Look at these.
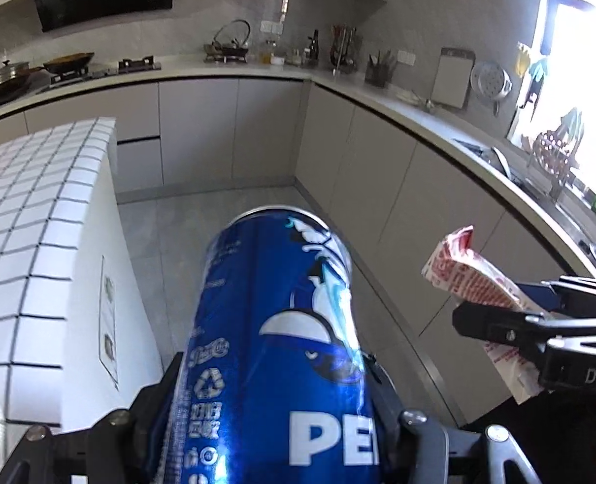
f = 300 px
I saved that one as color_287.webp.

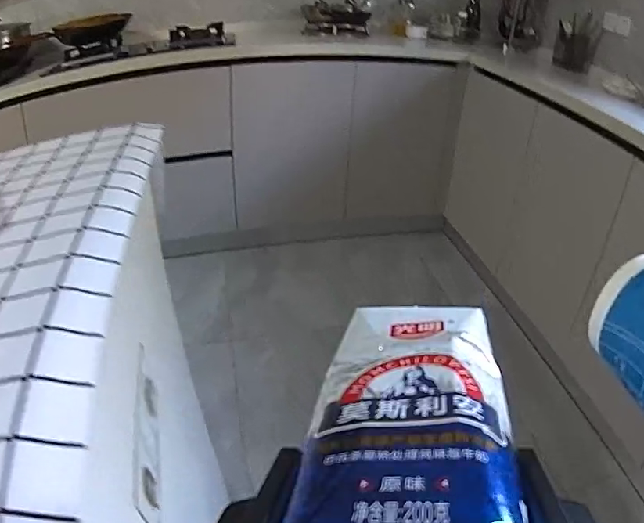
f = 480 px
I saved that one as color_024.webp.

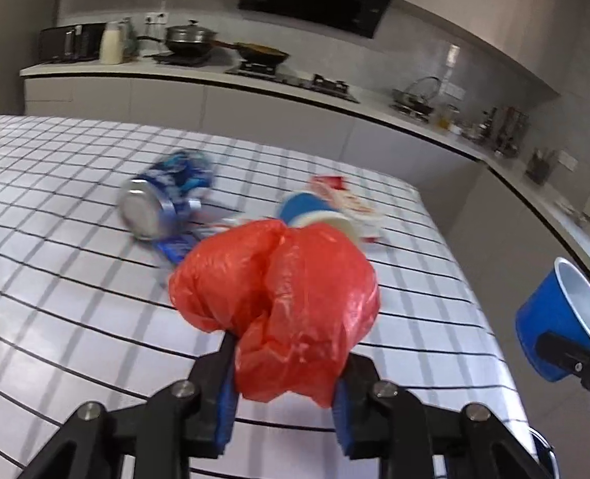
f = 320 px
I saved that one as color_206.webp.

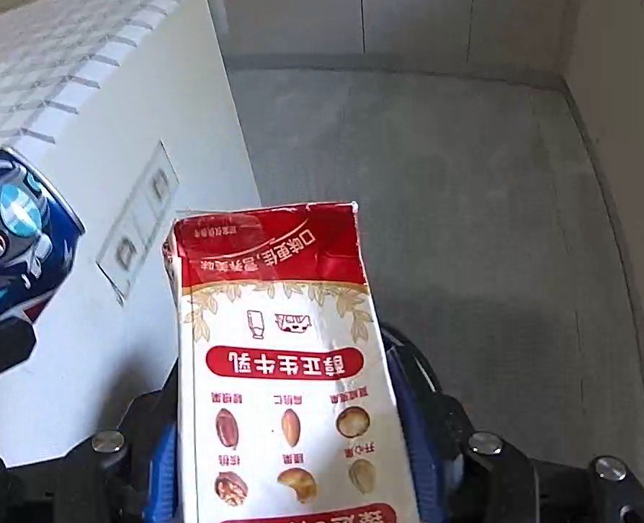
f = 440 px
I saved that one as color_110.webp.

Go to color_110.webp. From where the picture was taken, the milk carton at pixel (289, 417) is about 0.09 m away.
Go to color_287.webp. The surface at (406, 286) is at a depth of 1.21 m.
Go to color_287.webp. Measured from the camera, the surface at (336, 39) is 1.87 m away.
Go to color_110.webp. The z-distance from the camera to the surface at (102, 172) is 0.39 m.
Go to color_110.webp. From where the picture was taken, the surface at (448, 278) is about 1.17 m away.
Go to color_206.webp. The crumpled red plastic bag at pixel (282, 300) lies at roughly 0.09 m from the camera.
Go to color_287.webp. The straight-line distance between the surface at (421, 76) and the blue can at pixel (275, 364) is 1.93 m.
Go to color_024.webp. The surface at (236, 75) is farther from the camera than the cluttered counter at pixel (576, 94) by 0.37 m.
